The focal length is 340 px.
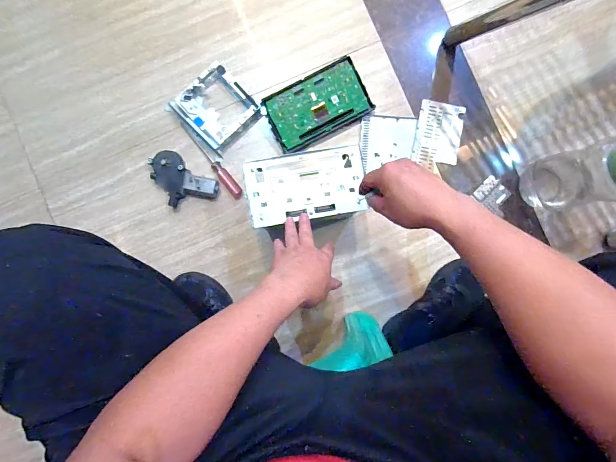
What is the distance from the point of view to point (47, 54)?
0.778 metres

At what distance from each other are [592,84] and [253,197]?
77.1 centimetres

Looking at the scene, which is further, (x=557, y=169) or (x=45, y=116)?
(x=45, y=116)

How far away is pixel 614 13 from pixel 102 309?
43.42 inches

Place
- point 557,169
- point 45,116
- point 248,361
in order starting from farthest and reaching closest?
point 45,116
point 557,169
point 248,361

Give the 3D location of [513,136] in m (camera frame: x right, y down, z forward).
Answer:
(0.442, -0.204, 0.732)

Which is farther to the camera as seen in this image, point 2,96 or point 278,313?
point 2,96

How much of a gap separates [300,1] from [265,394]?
795 mm

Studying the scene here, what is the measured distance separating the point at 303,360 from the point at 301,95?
1.815ft

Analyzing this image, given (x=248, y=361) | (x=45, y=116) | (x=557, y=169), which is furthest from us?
(x=45, y=116)

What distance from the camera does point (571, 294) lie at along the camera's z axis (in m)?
0.270

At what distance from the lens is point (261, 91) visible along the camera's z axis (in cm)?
74.0

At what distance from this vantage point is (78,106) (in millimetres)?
756

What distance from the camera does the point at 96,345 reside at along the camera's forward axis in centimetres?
32.9

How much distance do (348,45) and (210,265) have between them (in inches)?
22.46

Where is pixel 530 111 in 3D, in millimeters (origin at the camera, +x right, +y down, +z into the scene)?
(481, -259, 735)

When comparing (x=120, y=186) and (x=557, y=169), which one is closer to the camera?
(x=557, y=169)

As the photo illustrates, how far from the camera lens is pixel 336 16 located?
759mm

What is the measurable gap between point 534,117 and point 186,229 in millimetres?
791

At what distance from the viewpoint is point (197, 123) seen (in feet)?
2.353

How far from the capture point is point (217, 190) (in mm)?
727

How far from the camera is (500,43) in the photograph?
2.377ft

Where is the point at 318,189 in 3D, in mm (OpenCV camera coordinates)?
(18, -70, 571)
